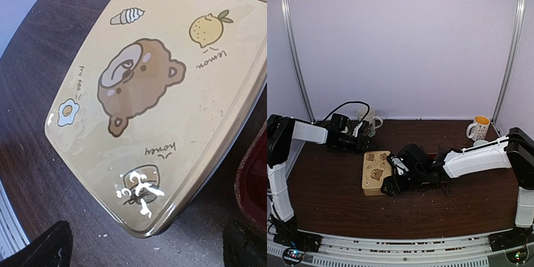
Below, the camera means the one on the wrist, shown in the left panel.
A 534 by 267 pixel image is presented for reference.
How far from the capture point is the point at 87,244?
6.48 inches

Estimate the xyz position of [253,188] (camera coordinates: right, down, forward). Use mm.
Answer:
(81, 38, 107)

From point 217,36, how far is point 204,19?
14mm

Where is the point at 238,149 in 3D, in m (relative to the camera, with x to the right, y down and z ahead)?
(0.073, 0.012, 0.118)

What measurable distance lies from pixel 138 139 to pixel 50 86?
0.182 metres

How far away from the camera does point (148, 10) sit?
101 mm

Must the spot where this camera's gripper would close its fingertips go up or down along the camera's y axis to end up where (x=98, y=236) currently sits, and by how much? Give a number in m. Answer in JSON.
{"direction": "down", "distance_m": 0.043}

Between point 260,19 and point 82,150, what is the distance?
12.4cm

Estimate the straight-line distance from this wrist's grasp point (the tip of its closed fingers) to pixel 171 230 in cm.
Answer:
4.9

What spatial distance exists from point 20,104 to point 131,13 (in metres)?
0.236

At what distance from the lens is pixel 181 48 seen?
3.47 inches

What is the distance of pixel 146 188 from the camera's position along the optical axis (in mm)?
93

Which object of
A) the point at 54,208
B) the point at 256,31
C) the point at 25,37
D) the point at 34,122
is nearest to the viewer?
the point at 256,31

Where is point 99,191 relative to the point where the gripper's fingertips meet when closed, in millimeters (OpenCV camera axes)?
(-26, -20, 13)

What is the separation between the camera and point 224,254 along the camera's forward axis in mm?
81

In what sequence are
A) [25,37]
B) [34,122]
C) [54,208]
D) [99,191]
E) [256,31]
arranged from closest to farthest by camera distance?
[256,31] < [99,191] < [54,208] < [34,122] < [25,37]

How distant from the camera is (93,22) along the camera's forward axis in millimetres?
211

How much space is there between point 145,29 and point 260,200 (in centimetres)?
13.4

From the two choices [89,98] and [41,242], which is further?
[89,98]

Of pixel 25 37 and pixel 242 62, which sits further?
pixel 25 37

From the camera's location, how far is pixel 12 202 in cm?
24.1

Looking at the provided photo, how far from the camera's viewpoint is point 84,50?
124 mm

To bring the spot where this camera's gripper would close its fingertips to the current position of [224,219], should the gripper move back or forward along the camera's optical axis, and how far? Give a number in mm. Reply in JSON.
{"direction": "forward", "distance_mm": 22}

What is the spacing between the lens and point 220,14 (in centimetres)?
7.8

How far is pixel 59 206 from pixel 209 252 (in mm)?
157

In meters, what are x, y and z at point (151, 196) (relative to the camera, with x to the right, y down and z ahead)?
(0.009, 0.032, 0.091)

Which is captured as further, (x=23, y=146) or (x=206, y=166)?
(x=23, y=146)
